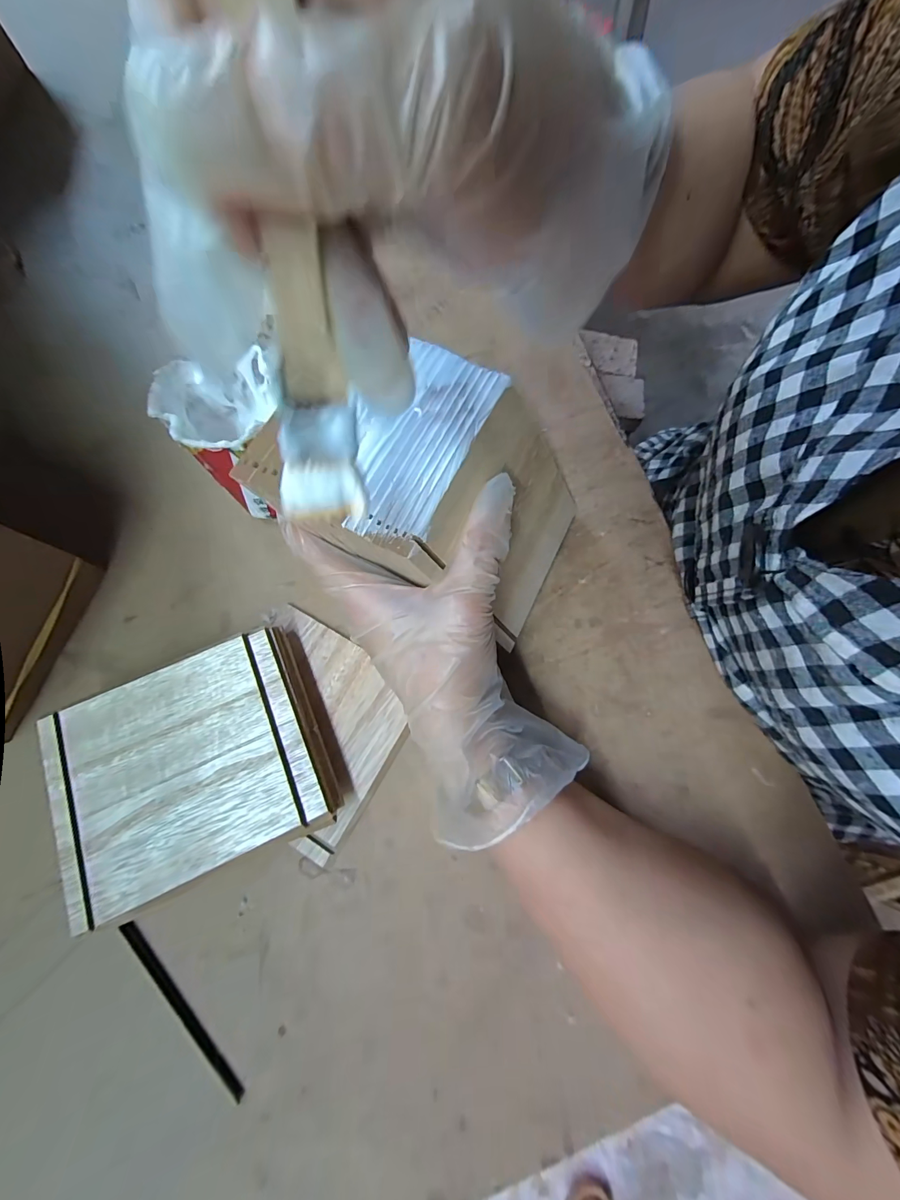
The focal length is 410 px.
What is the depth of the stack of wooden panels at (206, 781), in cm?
21.8
